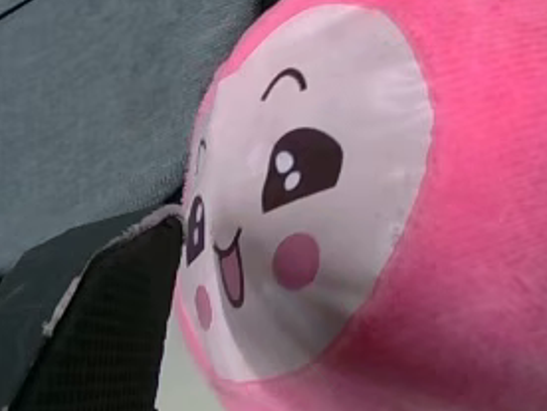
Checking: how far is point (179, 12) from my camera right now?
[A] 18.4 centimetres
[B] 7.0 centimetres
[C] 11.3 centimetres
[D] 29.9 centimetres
[A]
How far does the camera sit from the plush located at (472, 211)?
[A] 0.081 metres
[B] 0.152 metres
[A]
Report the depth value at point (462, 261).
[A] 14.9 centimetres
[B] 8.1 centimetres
[B]
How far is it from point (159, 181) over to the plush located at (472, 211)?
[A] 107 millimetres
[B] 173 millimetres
[A]
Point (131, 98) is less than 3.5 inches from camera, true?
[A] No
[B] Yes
[A]
